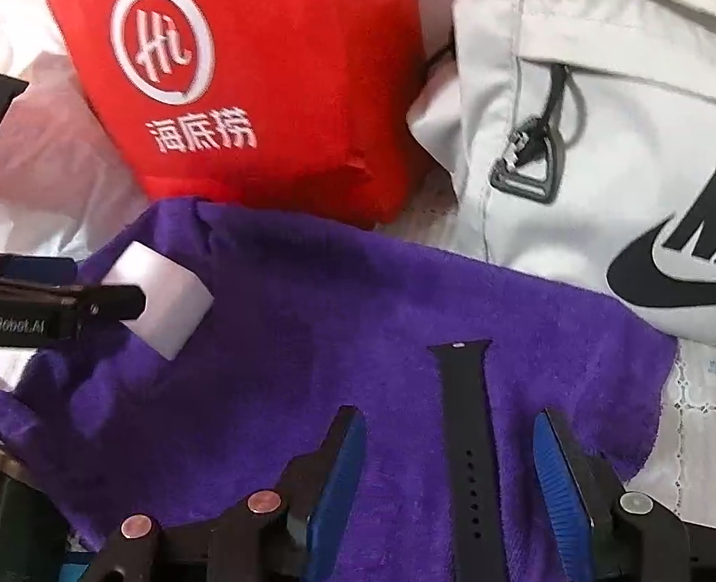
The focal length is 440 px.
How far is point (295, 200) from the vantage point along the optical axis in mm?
273

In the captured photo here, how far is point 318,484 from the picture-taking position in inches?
3.27

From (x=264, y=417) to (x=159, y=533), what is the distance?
150 millimetres

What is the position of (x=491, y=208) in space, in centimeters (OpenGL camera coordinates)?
(6.3, 4.0, -20.2)

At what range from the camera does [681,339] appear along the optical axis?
18.1 centimetres

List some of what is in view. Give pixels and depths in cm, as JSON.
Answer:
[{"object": "white Hi logo", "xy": [203, 44], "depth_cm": 20.2}, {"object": "purple towel", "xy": [326, 362], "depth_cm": 23.3}, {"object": "pale Nike bag", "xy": [691, 161], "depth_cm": 13.5}, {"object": "black watch strap", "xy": [473, 476], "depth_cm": 17.4}, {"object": "white sponge block", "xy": [164, 298], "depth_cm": 24.9}]

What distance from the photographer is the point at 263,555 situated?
2.56 inches

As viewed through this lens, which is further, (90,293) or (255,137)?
(255,137)

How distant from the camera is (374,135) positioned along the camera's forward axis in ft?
0.774

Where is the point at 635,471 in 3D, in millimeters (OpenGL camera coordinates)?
(102, -69, -132)

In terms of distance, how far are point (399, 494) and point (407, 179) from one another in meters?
0.193

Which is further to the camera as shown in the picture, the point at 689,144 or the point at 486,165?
the point at 486,165

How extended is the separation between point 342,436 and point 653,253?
0.497ft

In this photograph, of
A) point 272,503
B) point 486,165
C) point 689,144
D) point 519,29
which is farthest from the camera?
point 486,165

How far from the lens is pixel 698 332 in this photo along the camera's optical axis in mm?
169

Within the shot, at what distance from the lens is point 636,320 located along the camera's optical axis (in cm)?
17.2

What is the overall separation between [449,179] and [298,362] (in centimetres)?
17.1

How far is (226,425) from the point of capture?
22.1 cm
